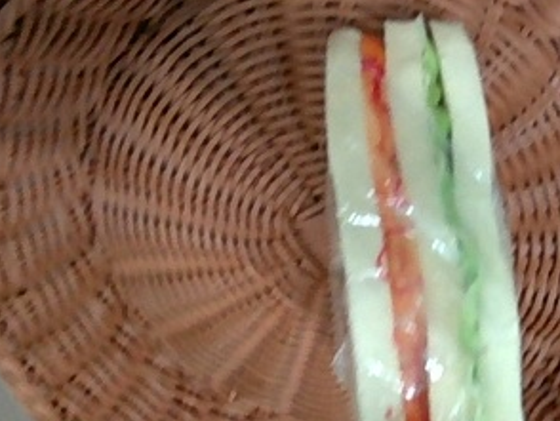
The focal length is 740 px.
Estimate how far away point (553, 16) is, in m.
0.244
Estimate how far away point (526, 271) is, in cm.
29.2
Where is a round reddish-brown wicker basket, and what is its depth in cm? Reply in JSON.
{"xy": [134, 172], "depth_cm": 29.9}
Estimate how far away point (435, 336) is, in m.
0.207
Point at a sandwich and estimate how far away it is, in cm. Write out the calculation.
Pixel: (431, 305)
Edges: (343, 277), (510, 258)
Apparent span = √((510 - 343)² + (277 - 258)²) = 168 px
Actual span ≈ 4.9 cm
Depth = focal length · actual span / apparent span = 740 · 4.9 / 168 = 21.6 cm
